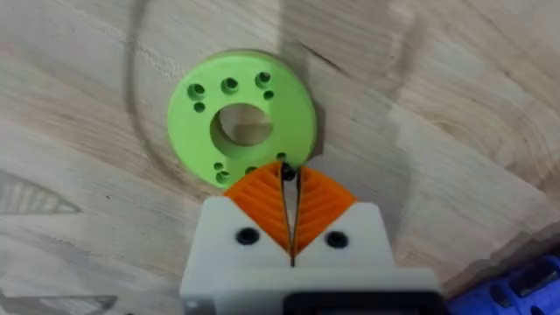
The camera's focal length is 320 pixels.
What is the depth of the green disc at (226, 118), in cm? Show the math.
Real size ≈ 8.5 cm
Opposite edges: (170, 136), (308, 94)
Size in pixels = √((308 − 170)² + (136 − 94)²) = 144 px
Distance = focal length × real size / size in pixels = 320 × 8.5 / 144 = 18.9 cm
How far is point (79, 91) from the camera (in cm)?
19.7
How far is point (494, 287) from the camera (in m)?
0.26
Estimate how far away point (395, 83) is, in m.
0.19
